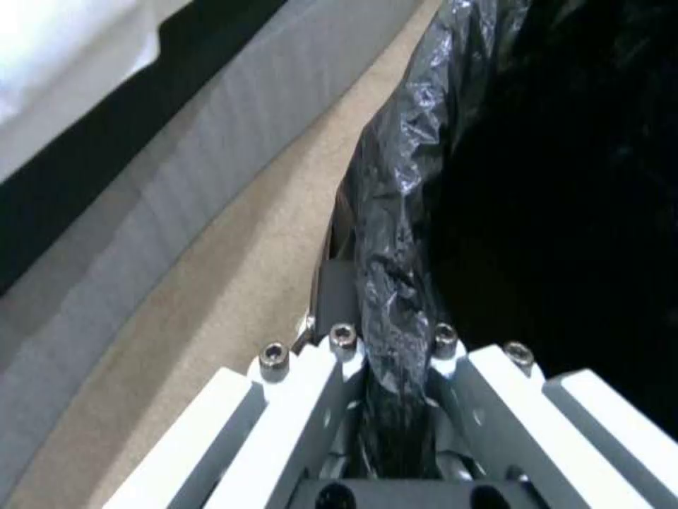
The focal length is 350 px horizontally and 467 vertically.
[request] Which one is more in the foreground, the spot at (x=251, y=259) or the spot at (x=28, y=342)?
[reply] spot at (x=28, y=342)
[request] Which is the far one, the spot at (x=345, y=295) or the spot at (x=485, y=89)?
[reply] spot at (x=485, y=89)
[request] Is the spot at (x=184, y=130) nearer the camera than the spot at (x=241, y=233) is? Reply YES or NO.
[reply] YES
